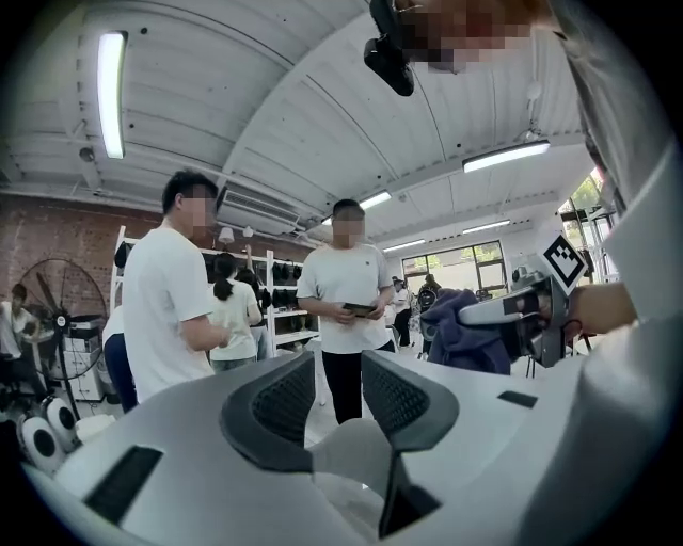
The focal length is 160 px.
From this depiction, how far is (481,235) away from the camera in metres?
3.51

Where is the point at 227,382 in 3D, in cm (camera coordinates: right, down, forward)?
(-5.4, 5.3, 6.0)

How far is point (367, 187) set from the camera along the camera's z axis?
232.6 centimetres

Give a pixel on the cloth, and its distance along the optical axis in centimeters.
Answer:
(461, 328), 17.4 centimeters

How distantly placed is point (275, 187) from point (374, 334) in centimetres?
239.1

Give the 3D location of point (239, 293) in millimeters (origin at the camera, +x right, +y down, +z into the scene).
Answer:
(-710, 146, 1039)

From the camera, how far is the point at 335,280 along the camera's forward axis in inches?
33.44

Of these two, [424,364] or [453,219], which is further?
[453,219]

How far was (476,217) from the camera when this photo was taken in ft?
9.35

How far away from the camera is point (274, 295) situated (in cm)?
228.3

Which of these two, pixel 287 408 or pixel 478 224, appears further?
pixel 478 224

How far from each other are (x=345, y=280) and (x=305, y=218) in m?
2.53

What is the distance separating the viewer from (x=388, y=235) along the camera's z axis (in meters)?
4.08

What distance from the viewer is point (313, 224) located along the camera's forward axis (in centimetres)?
317.5

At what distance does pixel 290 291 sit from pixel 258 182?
171.6 centimetres

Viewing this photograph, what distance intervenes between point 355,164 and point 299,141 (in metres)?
0.78

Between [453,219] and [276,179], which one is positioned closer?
[276,179]

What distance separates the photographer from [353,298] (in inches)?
33.37
